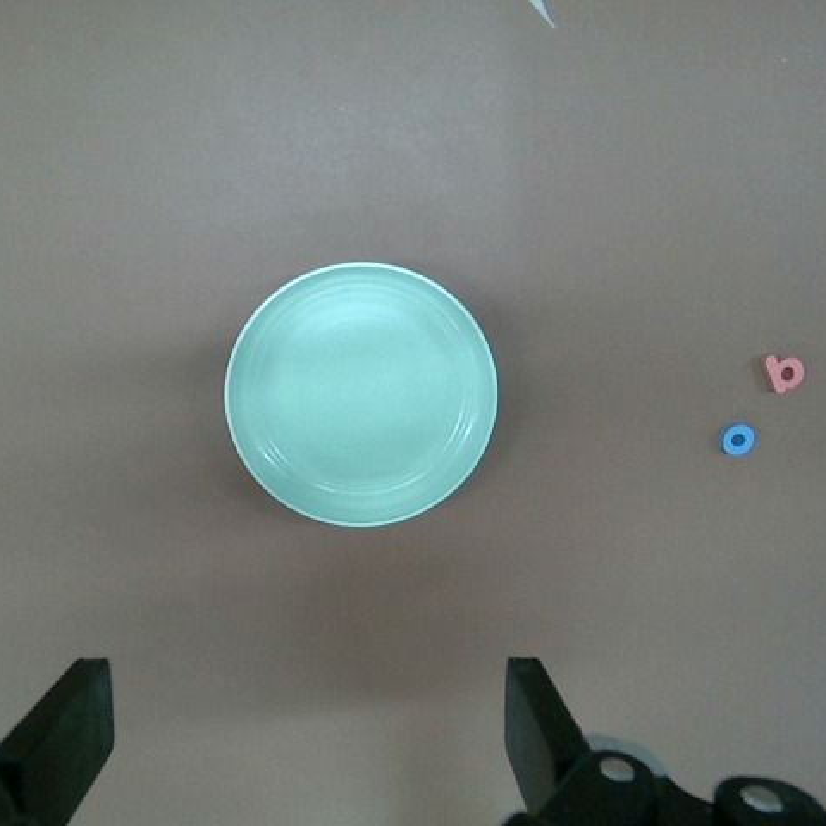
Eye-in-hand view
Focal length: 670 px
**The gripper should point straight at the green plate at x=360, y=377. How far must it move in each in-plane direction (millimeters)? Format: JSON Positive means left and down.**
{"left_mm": -15, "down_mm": -64}

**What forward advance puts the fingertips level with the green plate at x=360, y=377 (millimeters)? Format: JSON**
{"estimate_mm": 345}

